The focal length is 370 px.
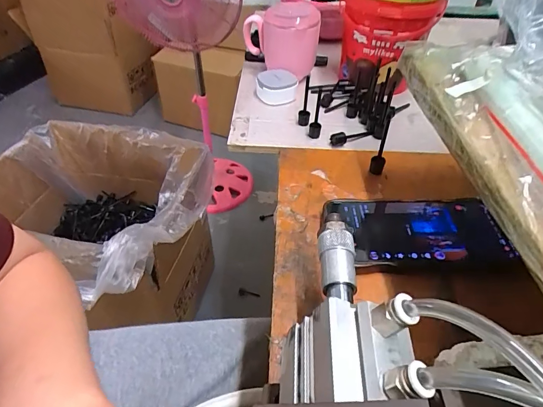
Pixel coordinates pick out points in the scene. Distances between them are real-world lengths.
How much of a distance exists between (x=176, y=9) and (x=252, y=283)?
0.785m

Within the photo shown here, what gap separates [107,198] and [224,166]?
1.718 ft

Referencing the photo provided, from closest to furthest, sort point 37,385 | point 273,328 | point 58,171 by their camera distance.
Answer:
point 37,385, point 273,328, point 58,171

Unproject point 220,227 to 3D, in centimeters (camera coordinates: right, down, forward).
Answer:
(-17.9, 8.6, 131.8)

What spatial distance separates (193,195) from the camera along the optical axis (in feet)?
2.611

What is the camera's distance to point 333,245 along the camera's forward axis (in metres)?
0.244

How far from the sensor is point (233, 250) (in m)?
1.239

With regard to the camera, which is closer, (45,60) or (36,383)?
(36,383)

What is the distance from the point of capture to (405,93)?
0.533m

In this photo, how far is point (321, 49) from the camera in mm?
675

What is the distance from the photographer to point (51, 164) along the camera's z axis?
0.965 metres

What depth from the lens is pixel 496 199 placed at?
0.637 feet

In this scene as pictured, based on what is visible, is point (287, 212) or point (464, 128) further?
point (287, 212)

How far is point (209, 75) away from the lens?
1.596 m

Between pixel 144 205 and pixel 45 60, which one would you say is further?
pixel 45 60

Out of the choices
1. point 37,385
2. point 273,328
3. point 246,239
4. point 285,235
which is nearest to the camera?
point 37,385

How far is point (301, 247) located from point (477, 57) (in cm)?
20.2

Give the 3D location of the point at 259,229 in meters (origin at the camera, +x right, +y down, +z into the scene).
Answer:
(-0.042, 0.089, 1.289)

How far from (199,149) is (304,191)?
21.25 inches

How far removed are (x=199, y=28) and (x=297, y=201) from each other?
2.481ft

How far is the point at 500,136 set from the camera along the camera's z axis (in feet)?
0.714

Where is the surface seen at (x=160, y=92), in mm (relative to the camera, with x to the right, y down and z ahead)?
(-502, -504, 1688)

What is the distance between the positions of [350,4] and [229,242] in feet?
2.981
